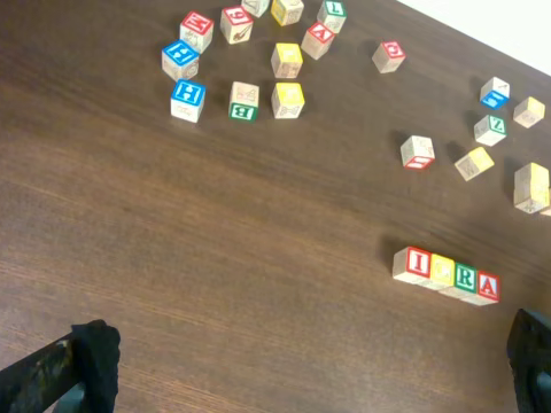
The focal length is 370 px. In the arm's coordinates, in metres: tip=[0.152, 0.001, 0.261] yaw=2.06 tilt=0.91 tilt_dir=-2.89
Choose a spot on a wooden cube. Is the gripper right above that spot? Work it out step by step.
Wooden cube: pixel (418, 149)
Spot straight below the gripper: (208, 362)
Gap right in the picture ≈ 0.231 m
Gap up in the picture ≈ 0.253 m
Picture right, in the arm's axes = (cos(yaw), sin(yaw)) = (cos(2.06), sin(2.06)) = (-0.470, 0.883)
Picture up, in the arm's axes = (-sin(yaw), cos(yaw)) = (-0.883, -0.470)
Move = gap right × picture right + gap up × picture up = 0.231 × (-0.470, 0.883) + 0.253 × (-0.883, -0.470) = (-0.332, 0.085) m
Target = tip + move = (0.152, 0.001) + (-0.332, 0.085) = (-0.180, 0.086) m
Distance to move = √((-0.332)² + 0.085²) = 0.343 m
Lined up (within 0.02 m)? 0.343 ≥ 0.02, so no
